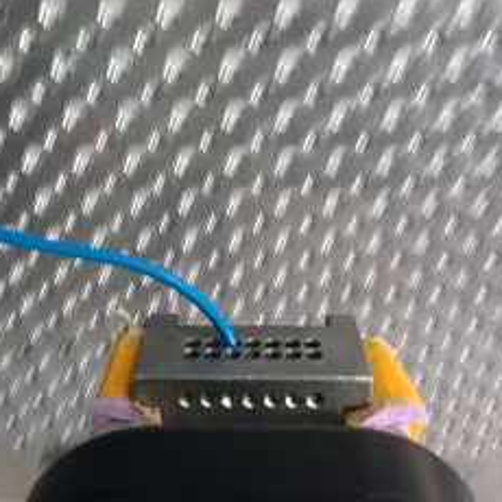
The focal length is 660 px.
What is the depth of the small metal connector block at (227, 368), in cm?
13.0
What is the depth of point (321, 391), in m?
0.13
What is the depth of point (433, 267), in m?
0.29
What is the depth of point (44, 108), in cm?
24.6
